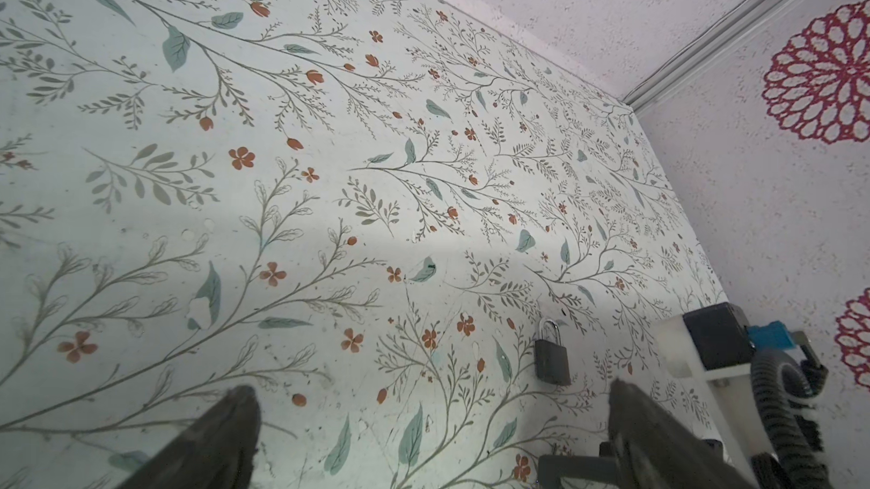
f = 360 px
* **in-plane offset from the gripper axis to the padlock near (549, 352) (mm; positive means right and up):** (+95, -155)
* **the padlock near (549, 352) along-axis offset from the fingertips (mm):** 152
